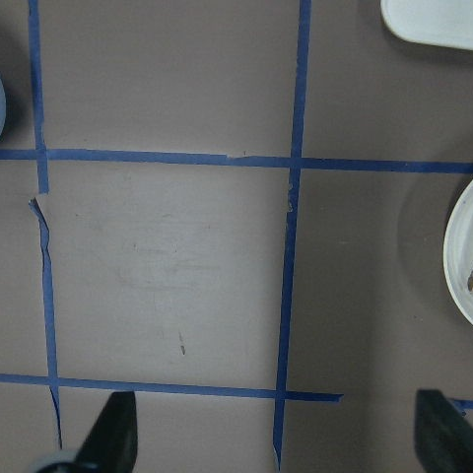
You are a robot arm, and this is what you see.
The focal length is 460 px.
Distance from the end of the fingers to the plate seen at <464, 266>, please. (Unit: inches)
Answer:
13.2
